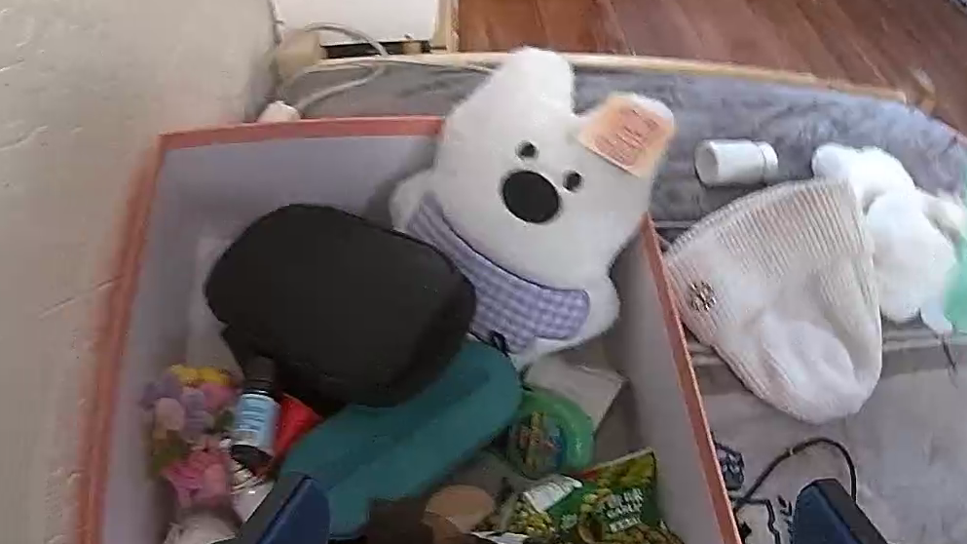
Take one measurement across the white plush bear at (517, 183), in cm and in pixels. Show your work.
Real span ≈ 13.4 cm
Edge pixels: (442, 130), (617, 254)
Span in the image = sqrt((617 - 442)^2 + (254 - 130)^2) = 214 px
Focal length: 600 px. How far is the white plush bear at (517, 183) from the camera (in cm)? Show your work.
Distance = focal length * real span / span in the image = 600 * 13.4 / 214 = 37.6 cm
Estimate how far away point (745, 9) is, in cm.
151.9
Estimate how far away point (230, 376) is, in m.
0.335
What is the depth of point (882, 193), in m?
0.511
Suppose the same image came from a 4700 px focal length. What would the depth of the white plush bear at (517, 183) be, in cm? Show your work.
Distance = focal length * real span / span in the image = 4700 * 13.4 / 214 = 294.3 cm
